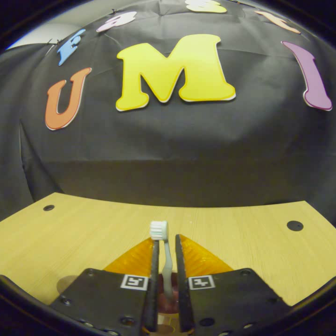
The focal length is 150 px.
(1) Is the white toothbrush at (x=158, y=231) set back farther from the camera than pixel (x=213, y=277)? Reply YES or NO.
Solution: YES
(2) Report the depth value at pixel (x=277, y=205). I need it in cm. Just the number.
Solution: 37.7
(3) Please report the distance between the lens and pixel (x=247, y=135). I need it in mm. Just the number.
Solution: 342
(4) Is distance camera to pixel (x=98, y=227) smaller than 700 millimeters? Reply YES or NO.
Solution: YES
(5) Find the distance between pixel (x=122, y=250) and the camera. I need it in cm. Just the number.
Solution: 26.6
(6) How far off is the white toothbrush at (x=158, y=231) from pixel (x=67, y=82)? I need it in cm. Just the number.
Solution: 74.2
